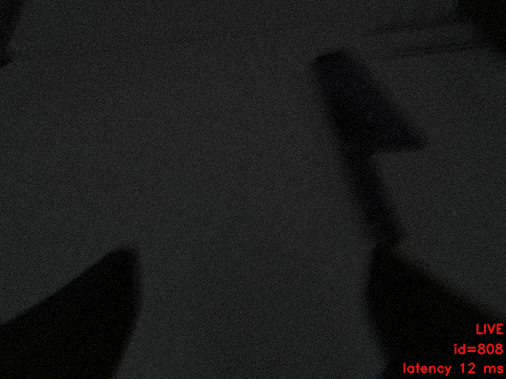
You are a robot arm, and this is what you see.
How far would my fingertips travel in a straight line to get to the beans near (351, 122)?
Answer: 45 centimetres
